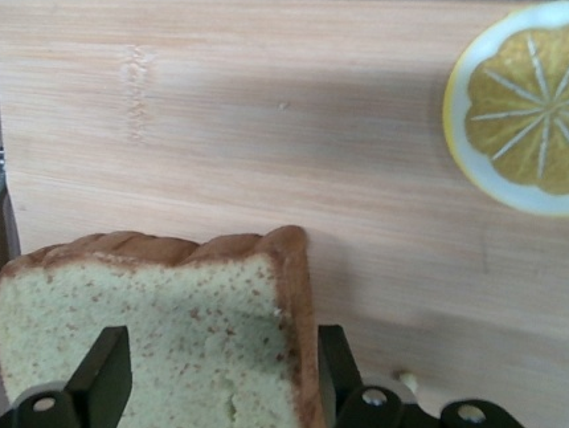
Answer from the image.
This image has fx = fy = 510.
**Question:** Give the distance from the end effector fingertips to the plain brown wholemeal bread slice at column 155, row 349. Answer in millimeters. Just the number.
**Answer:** 40

